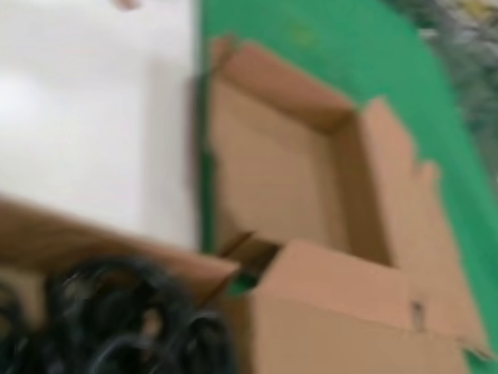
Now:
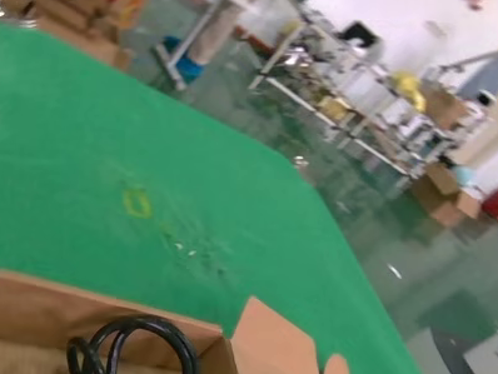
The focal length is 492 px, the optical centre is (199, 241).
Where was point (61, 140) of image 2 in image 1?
out of view
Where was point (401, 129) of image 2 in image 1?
out of view
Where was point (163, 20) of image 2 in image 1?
out of view
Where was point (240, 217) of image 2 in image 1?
[373, 62]
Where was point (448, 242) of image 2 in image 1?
out of view
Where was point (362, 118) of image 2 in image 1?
out of view
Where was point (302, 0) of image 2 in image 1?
out of view
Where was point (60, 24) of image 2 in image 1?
out of view
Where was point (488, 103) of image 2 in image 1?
out of view
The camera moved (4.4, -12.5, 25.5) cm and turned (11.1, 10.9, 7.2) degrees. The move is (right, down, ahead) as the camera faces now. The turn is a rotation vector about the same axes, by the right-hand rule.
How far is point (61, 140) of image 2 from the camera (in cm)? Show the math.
Same point in image 1: out of view, so can't triangulate
Depth by eye ≈ 50.6 cm
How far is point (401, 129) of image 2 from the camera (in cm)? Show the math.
Same point in image 1: out of view, so can't triangulate
Depth by eye ≈ 497.7 cm
